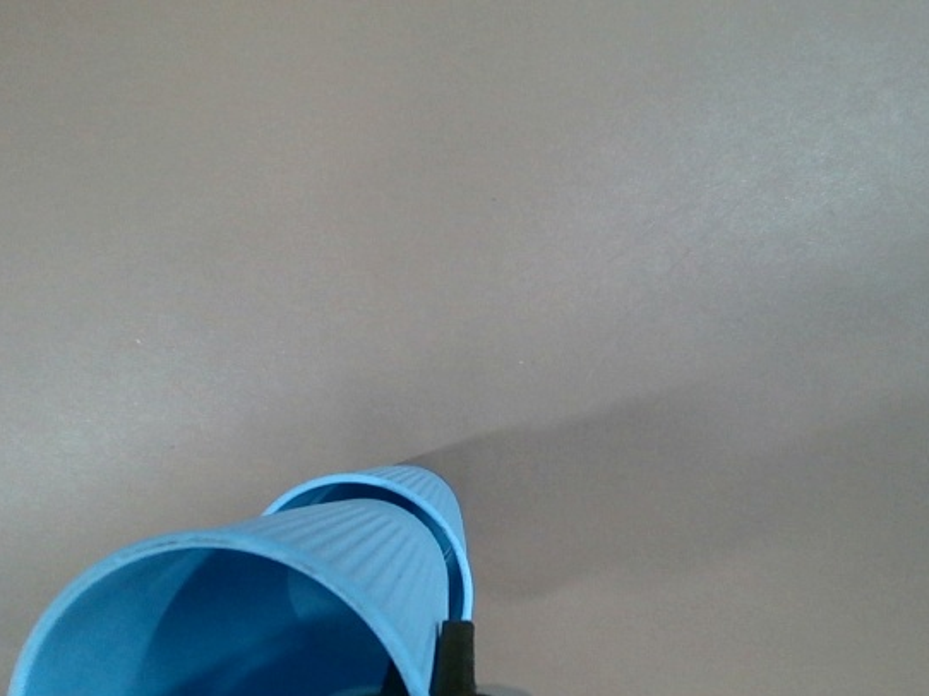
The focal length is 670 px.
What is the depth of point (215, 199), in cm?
32.2
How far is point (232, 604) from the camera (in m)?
0.19
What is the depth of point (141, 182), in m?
0.32
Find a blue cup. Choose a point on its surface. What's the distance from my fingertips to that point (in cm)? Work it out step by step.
Where the fingertips would meet: pixel (437, 655), depth ≈ 16.4 cm
Blue cup: pixel (273, 612), depth ≈ 20.8 cm
Ahead = object depth − fingertip depth = 20.8 − 16.4 = 4.4 cm
Right of the fingertips ≈ -5.5 cm
Down from the fingertips ≈ 0.3 cm
Distance = √(ahead² + right² + down²) = √(4.4² + (-5.5)² + 0.3²) = 7.0 cm
